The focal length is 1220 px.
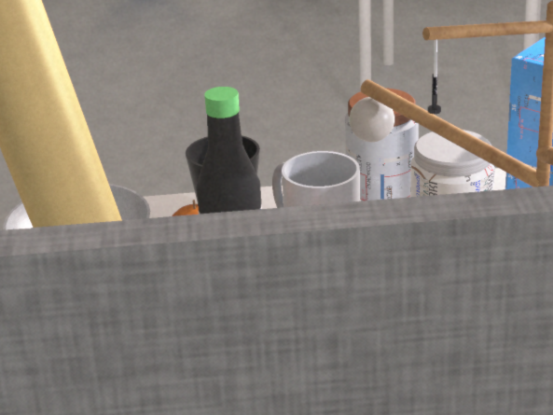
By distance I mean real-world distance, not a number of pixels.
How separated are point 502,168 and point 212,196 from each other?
10.91 inches

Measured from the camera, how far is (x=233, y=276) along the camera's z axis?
47.9 cm

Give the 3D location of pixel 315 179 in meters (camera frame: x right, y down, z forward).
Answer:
(0.041, -0.029, 1.277)

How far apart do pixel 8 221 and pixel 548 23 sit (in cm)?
64.3

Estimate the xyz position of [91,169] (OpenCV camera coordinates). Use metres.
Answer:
(-0.112, -0.023, 0.741)

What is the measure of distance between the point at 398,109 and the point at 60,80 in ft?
1.313

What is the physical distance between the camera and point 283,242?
0.473 meters

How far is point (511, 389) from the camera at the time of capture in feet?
1.702

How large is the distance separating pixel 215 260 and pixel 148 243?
27 millimetres

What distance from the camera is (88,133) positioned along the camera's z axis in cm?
74.2

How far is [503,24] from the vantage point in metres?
0.873

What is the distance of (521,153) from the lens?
123.8cm

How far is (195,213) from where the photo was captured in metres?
1.257

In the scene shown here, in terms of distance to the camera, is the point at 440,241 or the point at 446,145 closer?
the point at 440,241

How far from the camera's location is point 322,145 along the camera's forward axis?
2892 mm
